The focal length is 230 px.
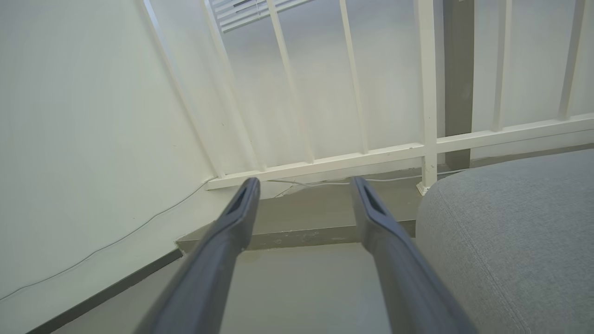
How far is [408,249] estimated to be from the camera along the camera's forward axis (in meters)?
0.07

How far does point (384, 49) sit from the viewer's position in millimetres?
804

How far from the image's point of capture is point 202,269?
0.06m

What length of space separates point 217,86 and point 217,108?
86 mm

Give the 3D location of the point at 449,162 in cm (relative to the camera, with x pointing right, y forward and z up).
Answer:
(57.4, 84.2, 2.1)

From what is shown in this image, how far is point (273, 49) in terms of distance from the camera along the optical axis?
0.87 metres

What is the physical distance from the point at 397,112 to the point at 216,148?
73.6 centimetres

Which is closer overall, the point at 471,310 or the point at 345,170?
the point at 471,310

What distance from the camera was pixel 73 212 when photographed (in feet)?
2.30

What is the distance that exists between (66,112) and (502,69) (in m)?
1.23

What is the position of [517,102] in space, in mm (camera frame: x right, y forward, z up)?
(651, 643, 193)

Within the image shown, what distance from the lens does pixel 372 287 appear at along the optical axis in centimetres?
59.6

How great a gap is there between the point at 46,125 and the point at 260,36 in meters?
0.73

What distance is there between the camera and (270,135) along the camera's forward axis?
1031mm

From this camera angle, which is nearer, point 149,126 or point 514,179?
point 514,179

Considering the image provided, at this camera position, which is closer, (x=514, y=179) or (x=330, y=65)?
(x=514, y=179)

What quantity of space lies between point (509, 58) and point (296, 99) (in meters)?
0.58

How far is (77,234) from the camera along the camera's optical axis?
0.72m

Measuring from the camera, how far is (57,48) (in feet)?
1.97

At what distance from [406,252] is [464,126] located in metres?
0.96

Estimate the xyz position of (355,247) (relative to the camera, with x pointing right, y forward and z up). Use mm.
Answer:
(189, 728, -254)

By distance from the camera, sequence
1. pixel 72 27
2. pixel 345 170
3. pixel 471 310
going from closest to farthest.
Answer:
pixel 471 310 < pixel 72 27 < pixel 345 170

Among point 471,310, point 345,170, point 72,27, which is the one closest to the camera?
point 471,310
